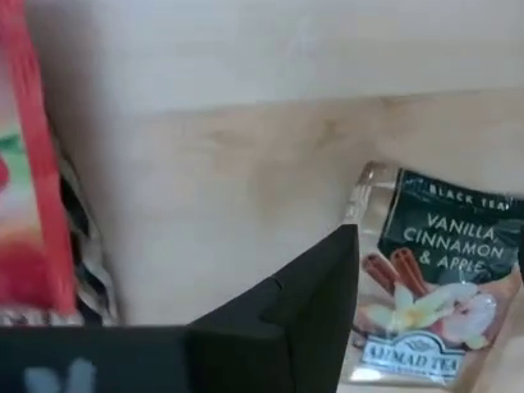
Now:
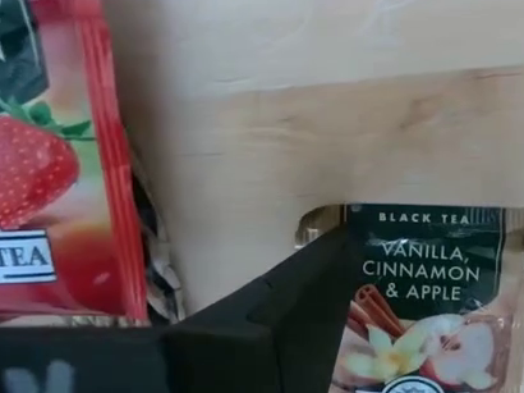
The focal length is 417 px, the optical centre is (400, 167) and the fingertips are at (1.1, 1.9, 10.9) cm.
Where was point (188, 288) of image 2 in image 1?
[121, 284]
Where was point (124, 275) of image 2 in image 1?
[54, 273]
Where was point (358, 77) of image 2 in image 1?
[278, 98]
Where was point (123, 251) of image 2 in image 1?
[52, 251]
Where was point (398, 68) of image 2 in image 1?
[314, 92]
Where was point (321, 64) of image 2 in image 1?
[244, 86]
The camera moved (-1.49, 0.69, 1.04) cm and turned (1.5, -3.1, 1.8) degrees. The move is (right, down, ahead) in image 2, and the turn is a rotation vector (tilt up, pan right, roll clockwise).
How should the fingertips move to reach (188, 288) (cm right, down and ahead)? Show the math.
Same point in image 1: (121, 284)
Lens distortion: small
Without the rotation = (121, 284) rotated by (-1.5, 3.1, -1.8) degrees = (154, 300)
Disparity in x = 154 - 188 = -34 px
Pixels from centre = 154 - 400 = -246 px
Depth = (focal length * move right - pixels from centre * move ahead) / disparity = (417 * (-1.49) - (-246) * 1.04) / (-34) = (-621.33 - (-255.84)) / (-34) = -365.49 / (-34) = 10.7 cm
Right of the camera = (x - centre x) * depth / focal length = (188 - 400) * 10.7 / 417 = -5.4 cm
Down from the camera = (y - centre y) * depth / focal length = (288 - 167) * 10.7 / 417 = 3.1 cm
Offset = (right, down, depth) - fingertips = (-5.4, 3.1, 10.7) - (1.1, 1.9, 10.9) = (-6.5, 1.2, -0.2) cm
Between the fingers? no
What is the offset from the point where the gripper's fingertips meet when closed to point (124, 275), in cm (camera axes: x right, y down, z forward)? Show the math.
Same point in image 1: (54, 273)
Lens distortion: small
Without the rotation = (54, 273) rotated by (-1.5, 3.1, -1.8) degrees = (92, 290)
Disparity in x = 92 - 124 = -32 px
Pixels from centre = 92 - 400 = -308 px
Depth = (focal length * move right - pixels from centre * move ahead) / disparity = (417 * (-1.49) - (-308) * 1.04) / (-32) = (-621.33 - (-320.32)) / (-32) = -301.01 / (-32) = 9.4 cm
Right of the camera = (x - centre x) * depth / focal length = (124 - 400) * 9.4 / 417 = -6.2 cm
Down from the camera = (y - centre y) * depth / focal length = (275 - 167) * 9.4 / 417 = 2.4 cm
Offset = (right, down, depth) - fingertips = (-6.2, 2.4, 9.4) - (1.1, 1.9, 10.9) = (-7.3, 0.5, -1.5) cm
Between the fingers? no
